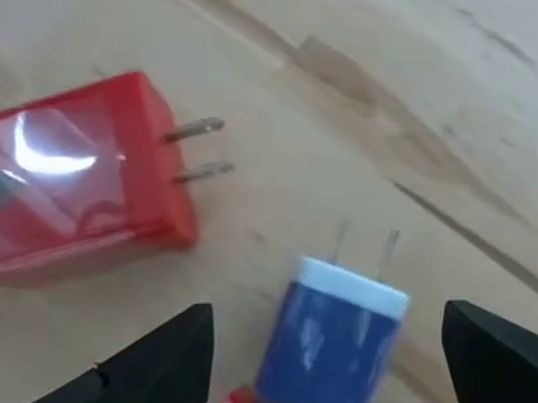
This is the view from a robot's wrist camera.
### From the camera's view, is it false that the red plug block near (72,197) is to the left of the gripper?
no

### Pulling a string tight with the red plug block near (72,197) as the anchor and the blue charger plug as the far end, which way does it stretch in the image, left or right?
right

